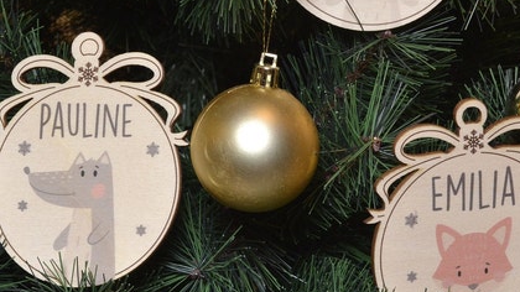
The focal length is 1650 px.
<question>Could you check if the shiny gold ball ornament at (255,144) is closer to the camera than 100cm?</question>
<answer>yes</answer>
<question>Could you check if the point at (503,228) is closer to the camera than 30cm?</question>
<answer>no</answer>
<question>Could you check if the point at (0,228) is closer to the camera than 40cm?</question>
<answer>no</answer>
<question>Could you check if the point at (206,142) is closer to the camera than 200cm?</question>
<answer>yes</answer>
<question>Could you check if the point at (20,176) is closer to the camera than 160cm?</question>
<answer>yes</answer>
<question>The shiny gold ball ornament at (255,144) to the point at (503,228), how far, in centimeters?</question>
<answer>11.5</answer>
